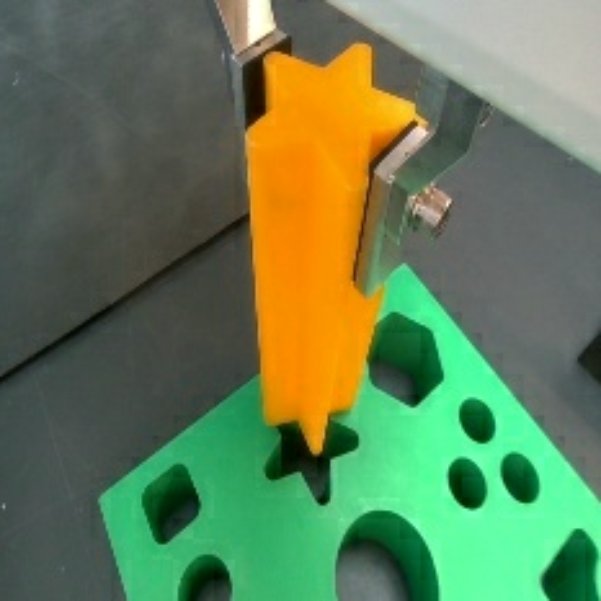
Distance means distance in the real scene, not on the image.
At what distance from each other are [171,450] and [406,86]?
413mm

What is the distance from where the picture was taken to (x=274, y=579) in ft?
0.668

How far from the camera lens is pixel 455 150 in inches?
4.06

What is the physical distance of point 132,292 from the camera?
340 millimetres

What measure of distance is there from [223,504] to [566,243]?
363 mm

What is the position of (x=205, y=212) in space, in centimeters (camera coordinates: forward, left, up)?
(36.4, 8.7, 6.0)

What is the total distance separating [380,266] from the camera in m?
0.127

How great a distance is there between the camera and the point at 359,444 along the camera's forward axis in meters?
0.238

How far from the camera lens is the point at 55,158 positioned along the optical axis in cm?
29.4

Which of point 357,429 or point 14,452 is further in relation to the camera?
point 14,452

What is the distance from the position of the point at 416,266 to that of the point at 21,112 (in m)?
0.325

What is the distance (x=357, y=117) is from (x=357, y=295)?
0.049 m

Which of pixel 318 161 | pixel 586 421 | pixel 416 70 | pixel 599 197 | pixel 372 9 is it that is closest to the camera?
pixel 372 9

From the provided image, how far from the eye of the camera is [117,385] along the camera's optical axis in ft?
0.985

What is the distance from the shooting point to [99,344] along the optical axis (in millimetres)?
316

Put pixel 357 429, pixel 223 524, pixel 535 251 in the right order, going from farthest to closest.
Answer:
1. pixel 535 251
2. pixel 357 429
3. pixel 223 524

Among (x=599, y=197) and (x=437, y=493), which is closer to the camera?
(x=437, y=493)

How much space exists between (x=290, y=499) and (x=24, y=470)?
188 mm

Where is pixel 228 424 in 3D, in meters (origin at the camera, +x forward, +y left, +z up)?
(0.239, 0.043, -0.055)

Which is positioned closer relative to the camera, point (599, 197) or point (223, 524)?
point (223, 524)

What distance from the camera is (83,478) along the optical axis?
268 millimetres

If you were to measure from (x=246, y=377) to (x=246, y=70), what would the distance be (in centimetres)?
20.9

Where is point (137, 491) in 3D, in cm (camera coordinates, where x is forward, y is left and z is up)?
(21.9, 8.9, -7.9)
